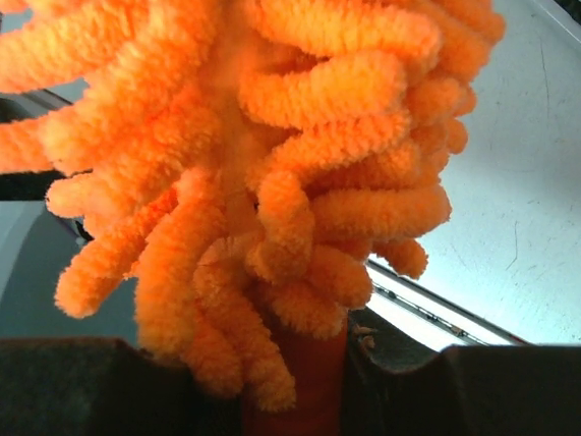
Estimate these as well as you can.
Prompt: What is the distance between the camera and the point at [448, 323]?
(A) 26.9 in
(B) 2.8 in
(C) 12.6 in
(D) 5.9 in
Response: (C)

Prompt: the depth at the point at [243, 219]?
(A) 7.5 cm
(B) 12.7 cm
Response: (A)

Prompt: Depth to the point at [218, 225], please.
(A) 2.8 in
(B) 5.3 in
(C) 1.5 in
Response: (A)

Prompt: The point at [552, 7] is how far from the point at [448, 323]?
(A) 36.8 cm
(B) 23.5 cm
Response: (B)

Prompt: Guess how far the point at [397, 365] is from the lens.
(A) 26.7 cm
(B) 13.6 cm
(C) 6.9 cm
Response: (C)

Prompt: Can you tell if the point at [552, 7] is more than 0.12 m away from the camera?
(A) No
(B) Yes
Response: (B)

